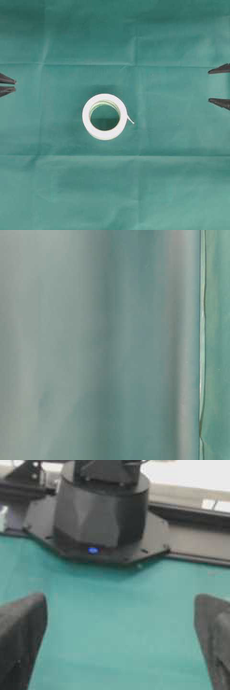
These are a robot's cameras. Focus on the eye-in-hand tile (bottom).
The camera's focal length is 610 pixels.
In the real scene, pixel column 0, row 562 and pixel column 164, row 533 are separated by 24.9cm, point to point.
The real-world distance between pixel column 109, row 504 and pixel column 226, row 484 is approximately 56.4cm.
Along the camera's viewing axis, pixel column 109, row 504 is 80.3cm out.
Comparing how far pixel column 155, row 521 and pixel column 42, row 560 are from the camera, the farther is pixel column 155, row 521.
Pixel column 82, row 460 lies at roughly 81.1cm from the camera.
